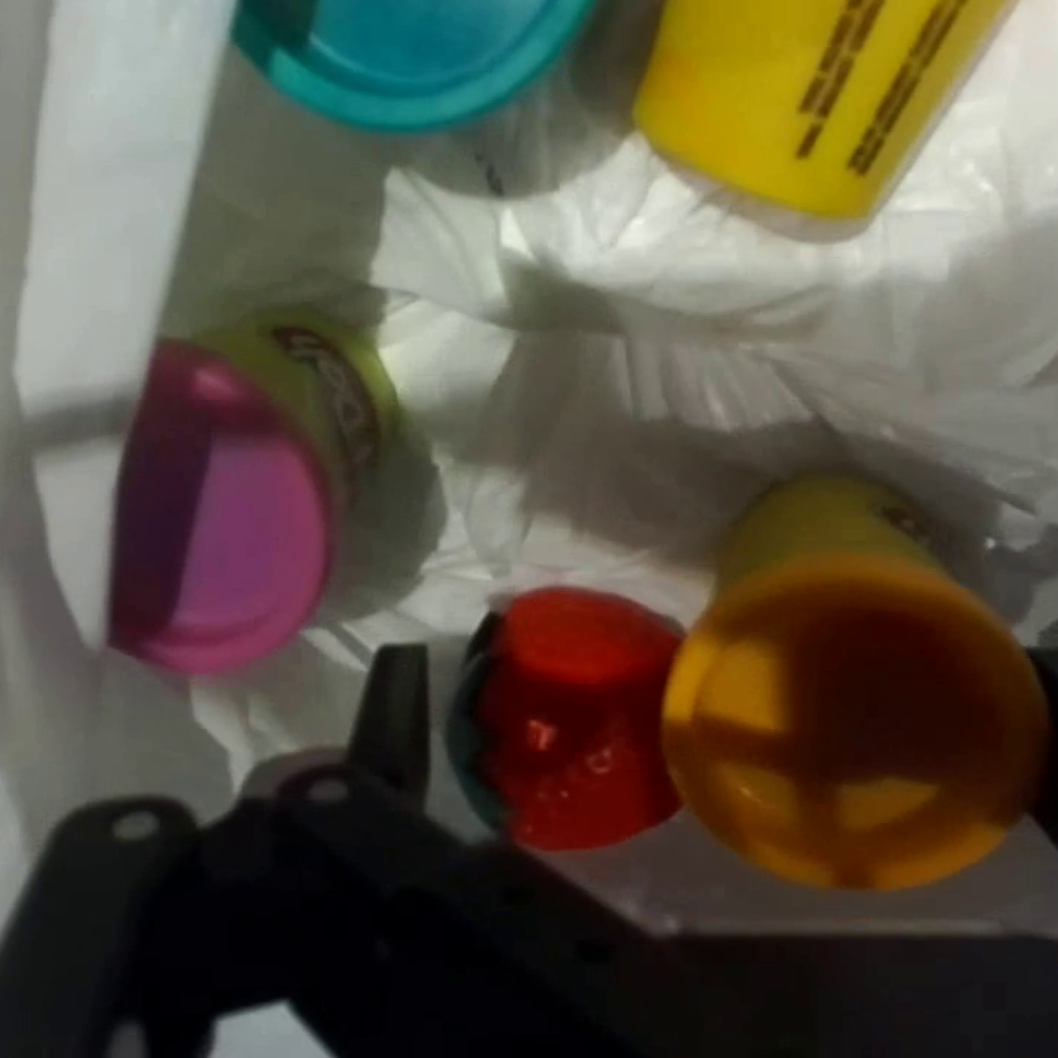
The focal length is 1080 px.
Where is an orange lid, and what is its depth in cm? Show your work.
Position in the image: (855, 707)
Edges: (664, 711), (1049, 729)
Size in the image = √((1049 − 664)² + (729 − 711)²) = 385 px
Physical size ≈ 5.0 cm
Distance = focal length × physical size ÷ size in the image = 1080 × 5.0 ÷ 385 = 14.0 cm
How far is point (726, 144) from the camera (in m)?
0.13
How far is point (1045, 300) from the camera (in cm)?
15.9
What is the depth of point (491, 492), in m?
0.19
